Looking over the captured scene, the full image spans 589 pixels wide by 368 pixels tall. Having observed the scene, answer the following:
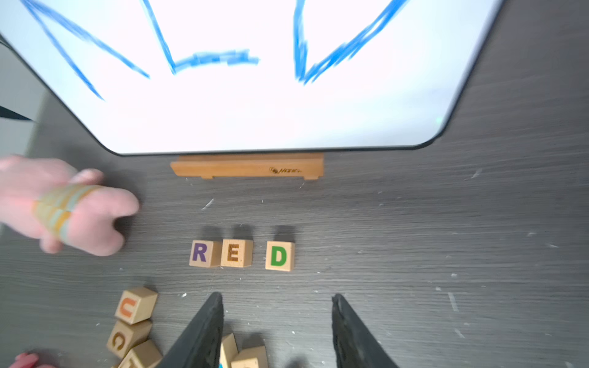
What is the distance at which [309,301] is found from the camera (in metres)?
0.239

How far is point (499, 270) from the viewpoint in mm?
207

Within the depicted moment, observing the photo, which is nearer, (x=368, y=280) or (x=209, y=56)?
(x=209, y=56)

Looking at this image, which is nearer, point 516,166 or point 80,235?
point 516,166

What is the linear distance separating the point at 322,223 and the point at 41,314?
45.8 cm

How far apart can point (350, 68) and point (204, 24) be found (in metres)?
0.122

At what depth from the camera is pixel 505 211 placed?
21.8cm

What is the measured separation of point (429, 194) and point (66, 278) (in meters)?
0.540

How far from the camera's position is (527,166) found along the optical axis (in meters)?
0.224

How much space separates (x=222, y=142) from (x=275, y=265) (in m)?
0.147

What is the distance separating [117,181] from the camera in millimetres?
353

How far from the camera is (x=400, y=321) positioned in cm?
21.4

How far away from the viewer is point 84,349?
290 millimetres

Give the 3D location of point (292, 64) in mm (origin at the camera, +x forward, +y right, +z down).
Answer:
(174, 6, -95)

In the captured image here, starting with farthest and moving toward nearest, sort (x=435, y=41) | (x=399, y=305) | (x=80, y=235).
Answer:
(x=80, y=235)
(x=399, y=305)
(x=435, y=41)

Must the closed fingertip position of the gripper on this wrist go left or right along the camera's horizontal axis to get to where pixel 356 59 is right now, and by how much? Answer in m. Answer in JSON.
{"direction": "right", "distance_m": 0.056}

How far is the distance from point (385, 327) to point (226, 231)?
0.700 feet

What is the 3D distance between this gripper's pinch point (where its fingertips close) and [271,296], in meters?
0.173

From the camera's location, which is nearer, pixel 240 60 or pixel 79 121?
pixel 240 60

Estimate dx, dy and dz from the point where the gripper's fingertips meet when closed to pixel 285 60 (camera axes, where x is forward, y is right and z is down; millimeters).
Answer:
(77, -1, -148)

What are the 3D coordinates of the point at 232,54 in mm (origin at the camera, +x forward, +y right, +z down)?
(176, -45, -105)

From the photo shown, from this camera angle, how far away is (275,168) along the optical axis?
0.233m

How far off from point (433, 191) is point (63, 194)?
471mm

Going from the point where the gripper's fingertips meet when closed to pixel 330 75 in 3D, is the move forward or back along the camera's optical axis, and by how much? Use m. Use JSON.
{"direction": "forward", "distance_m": 0.080}

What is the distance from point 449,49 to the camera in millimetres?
149

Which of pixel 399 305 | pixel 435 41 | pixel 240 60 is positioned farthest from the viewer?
pixel 399 305

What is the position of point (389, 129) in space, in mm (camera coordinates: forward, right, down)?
(198, 100, -50)
